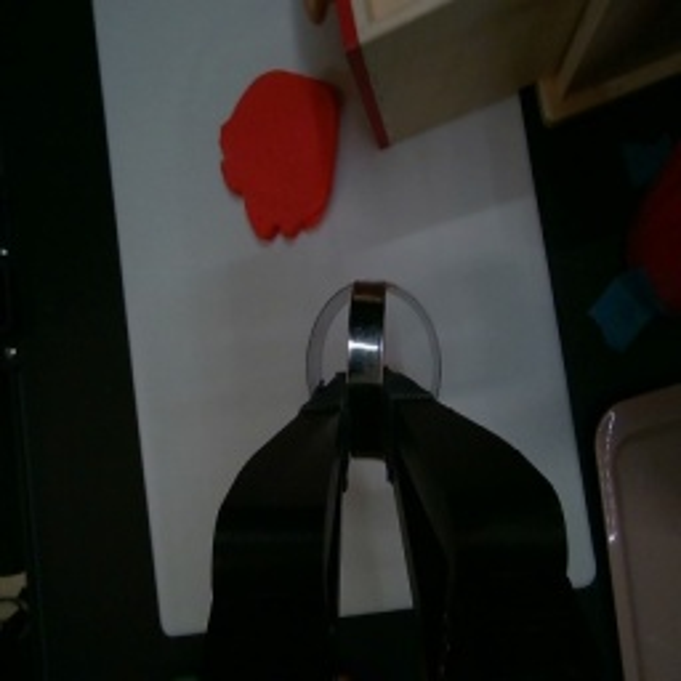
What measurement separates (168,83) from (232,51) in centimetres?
4.4

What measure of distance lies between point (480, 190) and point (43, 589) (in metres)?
0.324

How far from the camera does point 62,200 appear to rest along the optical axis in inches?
10.95

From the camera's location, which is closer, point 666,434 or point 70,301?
point 666,434

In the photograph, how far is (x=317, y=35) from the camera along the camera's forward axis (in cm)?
23.8

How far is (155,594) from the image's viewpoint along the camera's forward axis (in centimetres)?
25.0

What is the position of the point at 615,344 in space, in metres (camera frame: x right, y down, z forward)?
(0.135, 0.001, 0.201)

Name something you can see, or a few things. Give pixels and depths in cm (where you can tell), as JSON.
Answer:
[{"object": "red dough", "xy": [280, 147], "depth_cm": 23.6}, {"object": "white cutting board", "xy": [160, 400], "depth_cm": 25.2}, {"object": "cutter", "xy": [365, 331]}]

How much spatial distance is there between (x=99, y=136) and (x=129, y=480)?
0.170 m

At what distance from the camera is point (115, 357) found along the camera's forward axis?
0.264m

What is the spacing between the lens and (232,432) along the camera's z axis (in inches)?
9.48

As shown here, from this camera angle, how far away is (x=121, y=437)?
261mm

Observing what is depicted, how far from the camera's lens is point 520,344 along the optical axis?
0.209 m

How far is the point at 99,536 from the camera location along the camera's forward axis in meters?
0.261

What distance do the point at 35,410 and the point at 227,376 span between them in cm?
14.4

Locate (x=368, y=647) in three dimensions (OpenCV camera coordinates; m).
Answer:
(0.017, 0.125, 0.225)
